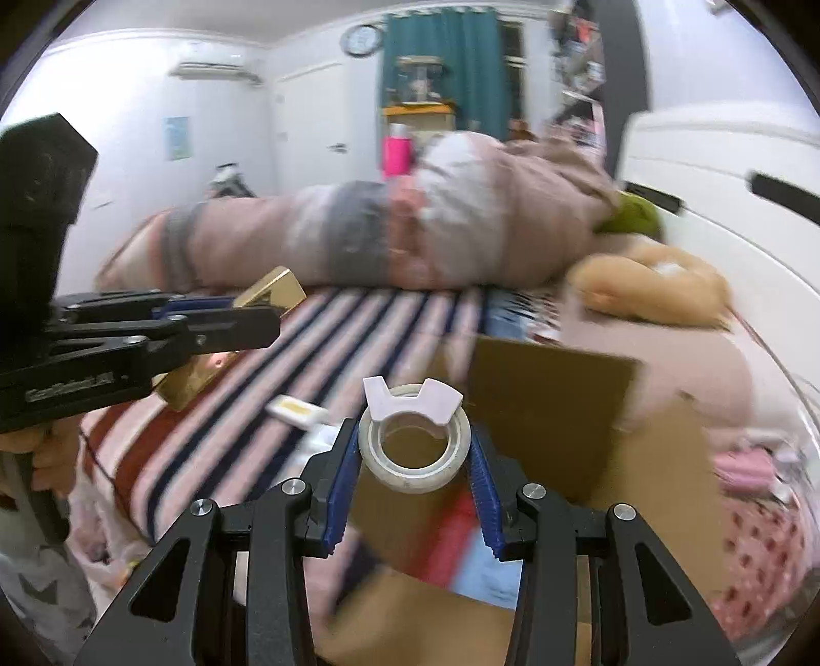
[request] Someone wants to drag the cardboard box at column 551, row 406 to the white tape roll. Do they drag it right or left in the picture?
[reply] left
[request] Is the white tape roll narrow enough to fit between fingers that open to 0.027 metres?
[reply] No
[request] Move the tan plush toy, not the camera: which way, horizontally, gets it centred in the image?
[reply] left
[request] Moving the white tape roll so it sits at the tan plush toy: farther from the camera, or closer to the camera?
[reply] farther
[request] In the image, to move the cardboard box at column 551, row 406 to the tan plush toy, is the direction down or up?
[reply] up
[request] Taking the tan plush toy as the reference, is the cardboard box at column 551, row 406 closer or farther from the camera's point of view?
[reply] closer
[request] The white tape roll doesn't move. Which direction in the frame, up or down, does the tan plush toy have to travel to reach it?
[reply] down
